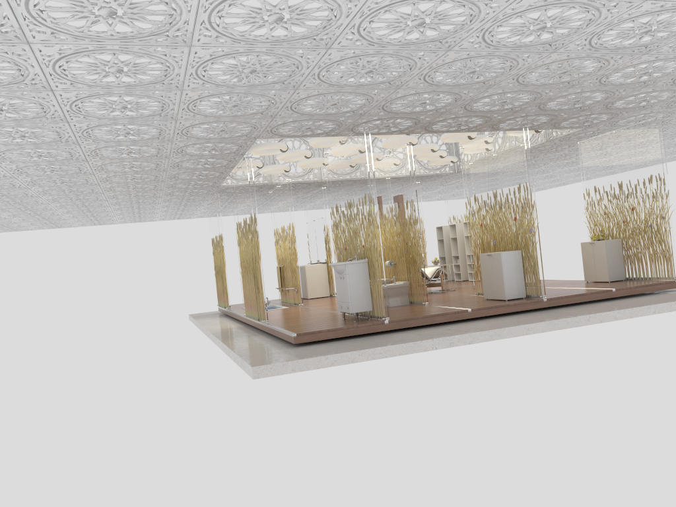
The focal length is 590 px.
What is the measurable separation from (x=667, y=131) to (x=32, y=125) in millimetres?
11524

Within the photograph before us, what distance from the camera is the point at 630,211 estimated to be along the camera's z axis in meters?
9.96

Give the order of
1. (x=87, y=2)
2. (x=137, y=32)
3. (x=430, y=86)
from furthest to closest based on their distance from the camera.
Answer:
(x=430, y=86) → (x=137, y=32) → (x=87, y=2)

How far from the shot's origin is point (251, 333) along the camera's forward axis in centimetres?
932

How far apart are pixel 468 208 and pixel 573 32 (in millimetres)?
4768

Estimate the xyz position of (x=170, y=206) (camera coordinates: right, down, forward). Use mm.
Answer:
(-4642, -1291, 16238)

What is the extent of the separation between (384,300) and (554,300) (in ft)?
8.60

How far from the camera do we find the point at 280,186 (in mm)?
12499

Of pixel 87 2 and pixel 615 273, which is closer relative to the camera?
pixel 87 2

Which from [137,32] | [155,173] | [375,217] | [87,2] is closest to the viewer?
[87,2]

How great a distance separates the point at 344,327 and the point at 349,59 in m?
3.38

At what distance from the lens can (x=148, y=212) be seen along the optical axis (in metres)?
17.0

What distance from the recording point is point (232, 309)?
13.1 m

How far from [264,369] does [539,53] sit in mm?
4393

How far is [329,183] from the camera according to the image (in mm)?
9278

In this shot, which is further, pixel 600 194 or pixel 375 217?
pixel 600 194

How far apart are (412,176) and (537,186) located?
44.3 ft

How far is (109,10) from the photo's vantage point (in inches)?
164

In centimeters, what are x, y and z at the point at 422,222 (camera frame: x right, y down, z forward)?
(213, -77, 1469)

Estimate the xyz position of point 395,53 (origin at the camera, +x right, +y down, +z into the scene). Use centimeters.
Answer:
(56, -193, 567)

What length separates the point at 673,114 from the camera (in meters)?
10.2

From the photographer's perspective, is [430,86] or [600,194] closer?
[430,86]

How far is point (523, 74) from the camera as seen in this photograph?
684 cm
